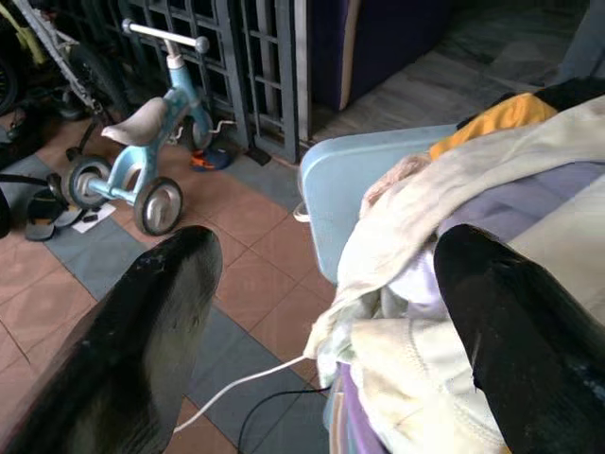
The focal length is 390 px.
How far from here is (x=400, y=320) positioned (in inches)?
8.49

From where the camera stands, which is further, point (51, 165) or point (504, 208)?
point (51, 165)

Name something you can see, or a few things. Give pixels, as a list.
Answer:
- thin white cable (248,378)
- pale blue basket (360,184)

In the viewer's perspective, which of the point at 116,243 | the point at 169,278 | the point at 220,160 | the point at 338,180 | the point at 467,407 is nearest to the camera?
the point at 169,278

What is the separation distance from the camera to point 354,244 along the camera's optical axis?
32.8 cm

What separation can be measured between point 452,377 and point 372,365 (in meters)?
0.051

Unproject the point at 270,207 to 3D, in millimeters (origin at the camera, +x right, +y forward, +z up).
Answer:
(-111, 1217, 52)

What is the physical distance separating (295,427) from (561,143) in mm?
778

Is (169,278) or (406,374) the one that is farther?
(406,374)

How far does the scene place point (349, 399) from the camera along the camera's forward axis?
0.846 feet

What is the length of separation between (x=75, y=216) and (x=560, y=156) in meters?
1.304

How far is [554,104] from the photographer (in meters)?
0.338

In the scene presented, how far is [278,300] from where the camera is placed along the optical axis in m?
1.005

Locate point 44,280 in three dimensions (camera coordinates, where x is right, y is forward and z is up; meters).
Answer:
(-0.717, 1.061, -0.154)

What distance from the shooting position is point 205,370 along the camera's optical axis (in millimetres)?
898

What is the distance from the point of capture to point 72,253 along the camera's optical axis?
3.677 ft

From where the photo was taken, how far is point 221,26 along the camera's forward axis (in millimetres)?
1124

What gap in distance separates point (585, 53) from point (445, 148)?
0.515 m
